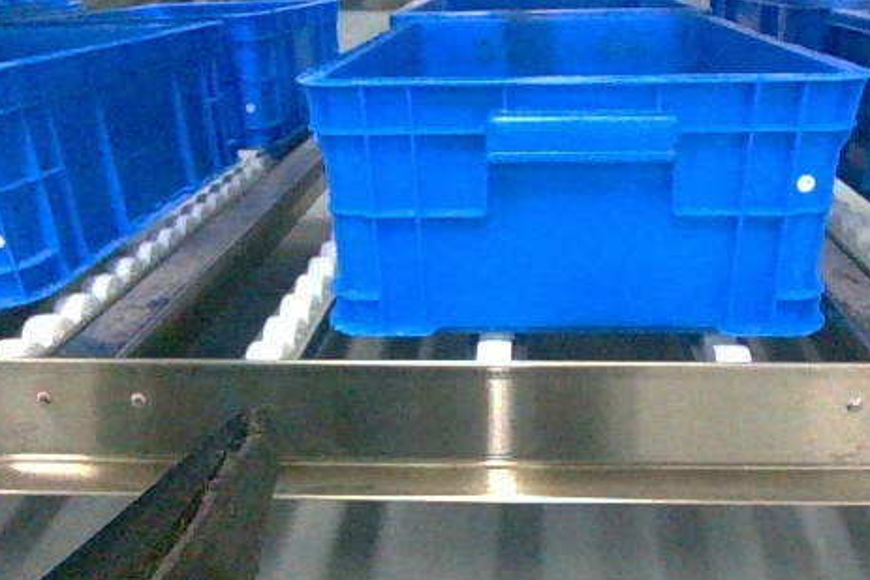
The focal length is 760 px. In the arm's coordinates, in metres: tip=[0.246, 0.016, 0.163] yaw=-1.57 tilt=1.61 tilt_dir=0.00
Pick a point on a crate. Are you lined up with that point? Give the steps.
Crate: pixel (568, 171)
Going straight down, the gripper lands: below the image
Gap right in the image: about 0.020 m
Gap up in the image: about 0.329 m
Image right, in the arm's axes = (cos(yaw), sin(yaw)) = (cos(-1.57), sin(-1.57)) = (0.001, -1.000)
Image up, in the arm's axes = (-sin(yaw), cos(yaw)) = (1.000, 0.001)
Move = gap right * image right + gap up * image up = 0.020 * (0.001, -1.000) + 0.329 * (1.000, 0.001) = (0.329, -0.020) m
Target = tip + move = (0.246, 0.016) + (0.329, -0.020) = (0.575, -0.004) m
Length of the move = sqrt(0.329^2 + (-0.020)^2) = 0.330 m
Lined up (within 0.02 m)? 0.330 >= 0.02, so no
